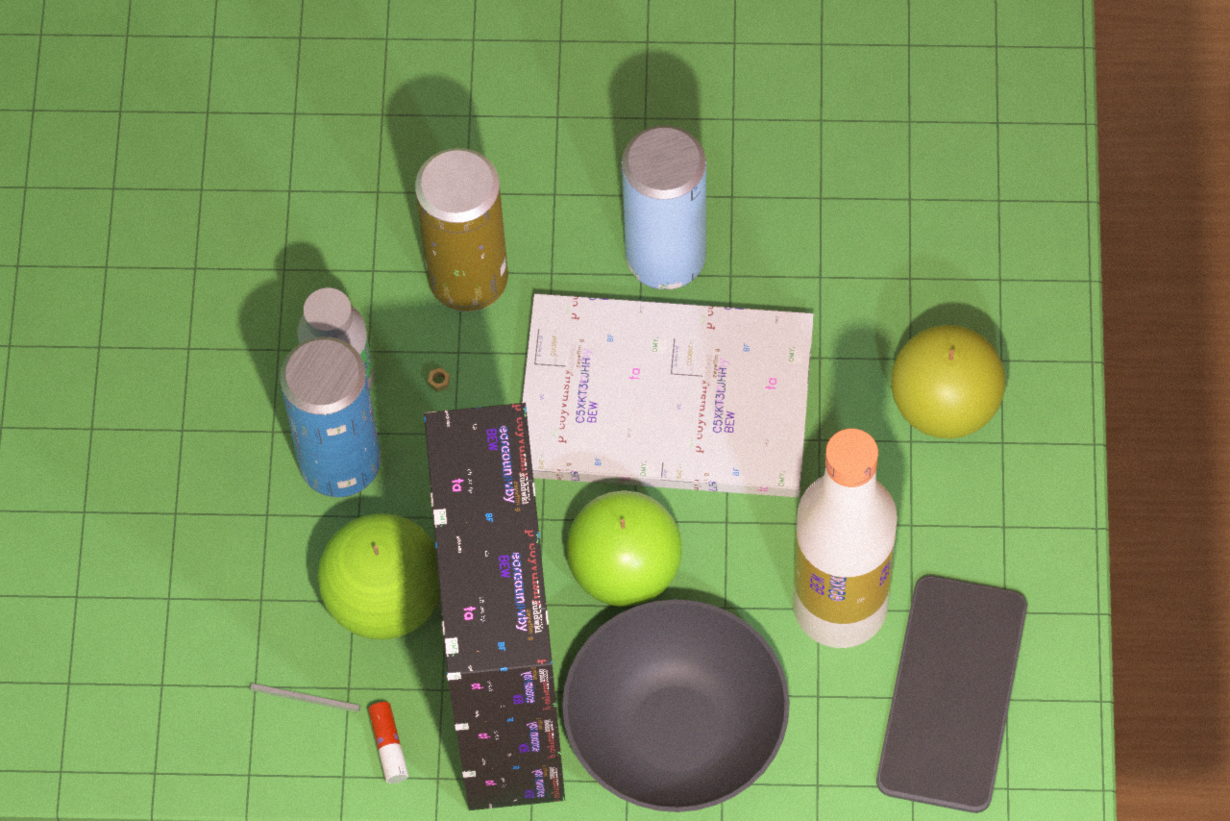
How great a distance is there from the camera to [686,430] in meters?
2.60

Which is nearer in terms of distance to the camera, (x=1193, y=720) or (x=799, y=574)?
(x=799, y=574)

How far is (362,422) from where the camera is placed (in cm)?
251.8

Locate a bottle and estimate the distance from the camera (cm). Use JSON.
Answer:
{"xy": [845, 546], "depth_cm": 241.1}

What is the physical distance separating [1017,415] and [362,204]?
457 mm

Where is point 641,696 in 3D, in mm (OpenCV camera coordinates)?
(17, 179, 2529)

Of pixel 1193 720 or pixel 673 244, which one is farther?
pixel 1193 720

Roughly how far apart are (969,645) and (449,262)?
1.350 feet

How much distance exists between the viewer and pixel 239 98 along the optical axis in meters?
2.72

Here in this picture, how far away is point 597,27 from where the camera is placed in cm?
274.2

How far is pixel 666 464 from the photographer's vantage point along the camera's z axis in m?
2.59

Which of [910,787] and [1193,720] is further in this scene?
[1193,720]

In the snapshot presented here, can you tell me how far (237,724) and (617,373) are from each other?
1.100ft

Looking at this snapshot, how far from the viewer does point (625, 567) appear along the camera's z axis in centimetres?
250.7

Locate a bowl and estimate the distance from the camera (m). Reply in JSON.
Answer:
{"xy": [676, 706], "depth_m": 2.527}

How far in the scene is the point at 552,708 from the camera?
2.36 meters

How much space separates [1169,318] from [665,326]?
101.4 centimetres

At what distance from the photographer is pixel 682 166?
2542 mm

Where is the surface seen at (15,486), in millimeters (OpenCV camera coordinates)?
(-387, 49, 2605)
